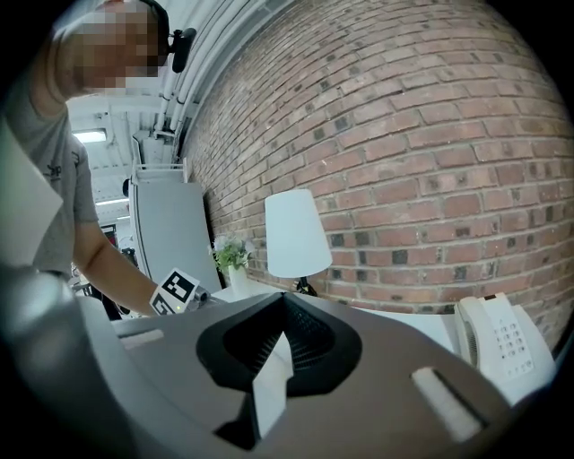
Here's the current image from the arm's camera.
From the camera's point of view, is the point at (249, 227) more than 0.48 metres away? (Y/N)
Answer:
Y.
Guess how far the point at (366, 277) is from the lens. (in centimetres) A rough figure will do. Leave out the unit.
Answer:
37
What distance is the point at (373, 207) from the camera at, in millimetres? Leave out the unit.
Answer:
335
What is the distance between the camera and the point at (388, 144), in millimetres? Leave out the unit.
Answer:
275
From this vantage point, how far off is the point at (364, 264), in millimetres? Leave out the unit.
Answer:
373
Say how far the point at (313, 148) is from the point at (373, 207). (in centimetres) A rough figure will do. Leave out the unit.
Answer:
27
